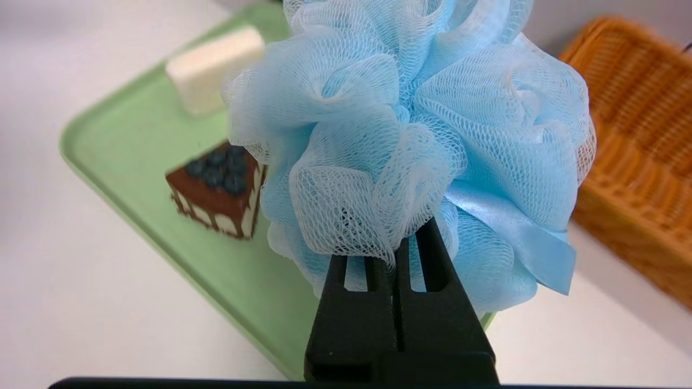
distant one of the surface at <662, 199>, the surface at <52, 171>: The surface at <662, 199>.
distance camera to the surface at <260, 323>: 26.7cm.
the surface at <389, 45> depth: 10.0cm.
